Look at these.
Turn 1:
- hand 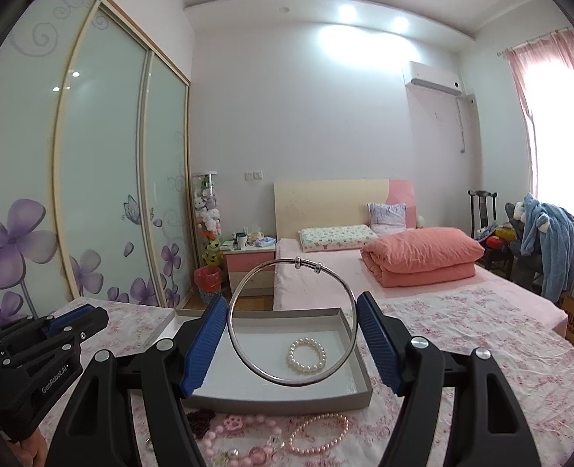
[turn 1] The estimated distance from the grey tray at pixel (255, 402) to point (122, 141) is 1.6 m.
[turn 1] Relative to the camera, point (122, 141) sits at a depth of 1.1 m.
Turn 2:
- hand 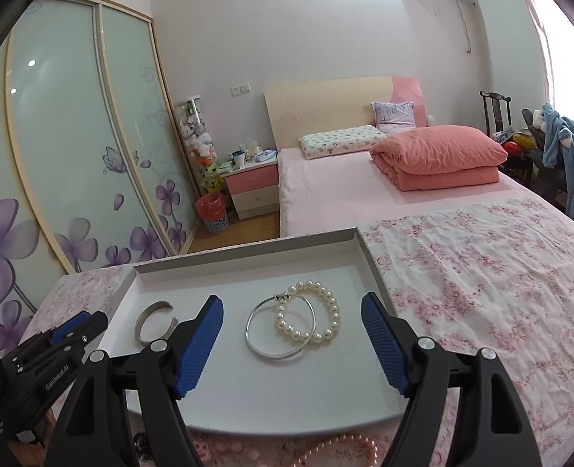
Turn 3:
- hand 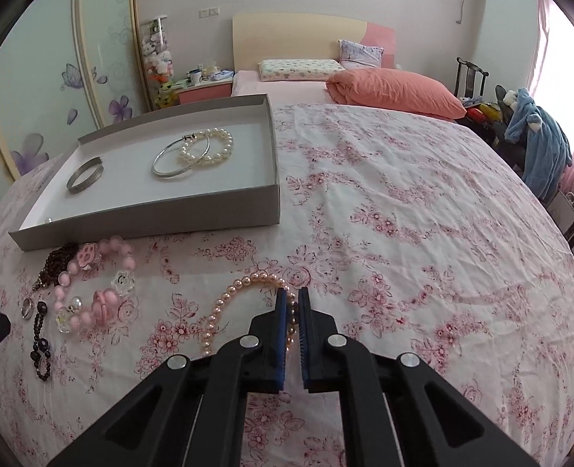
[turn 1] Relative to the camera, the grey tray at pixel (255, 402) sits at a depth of 0.2 m.
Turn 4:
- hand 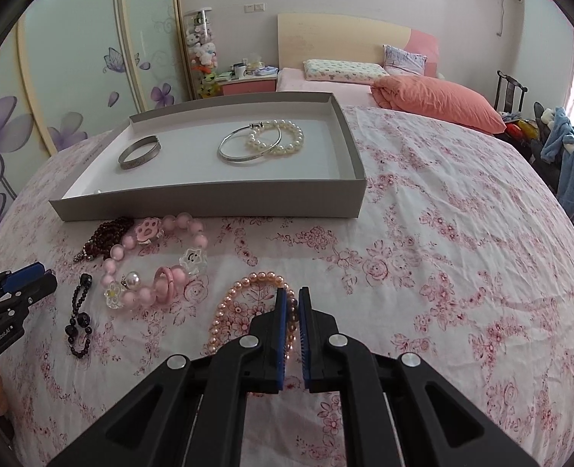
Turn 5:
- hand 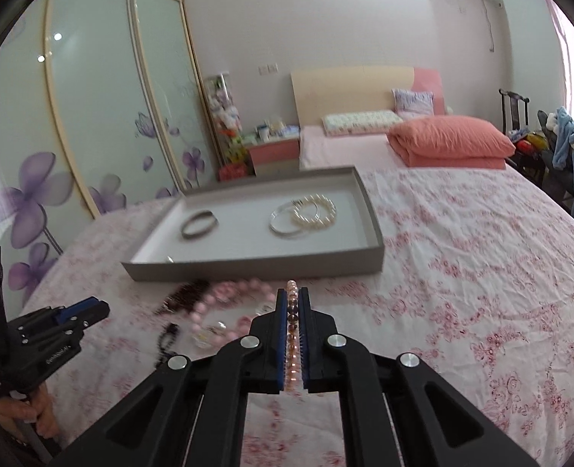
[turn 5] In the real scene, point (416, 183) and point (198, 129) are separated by 2.1 m, point to point.
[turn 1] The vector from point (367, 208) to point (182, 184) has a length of 1.8 m.
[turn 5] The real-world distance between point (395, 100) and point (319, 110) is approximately 0.7 m.
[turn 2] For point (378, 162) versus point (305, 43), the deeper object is point (305, 43).
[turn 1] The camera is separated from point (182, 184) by 2.1 m.
